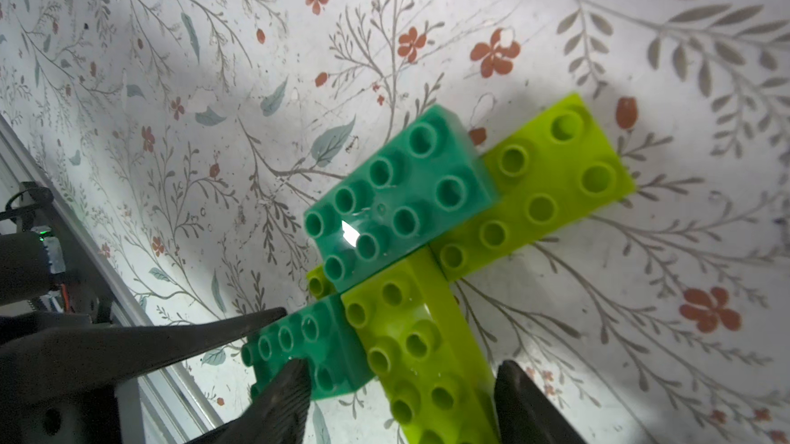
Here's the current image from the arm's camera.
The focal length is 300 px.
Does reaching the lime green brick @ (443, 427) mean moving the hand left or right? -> Right
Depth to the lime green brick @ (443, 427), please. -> 9.2 cm
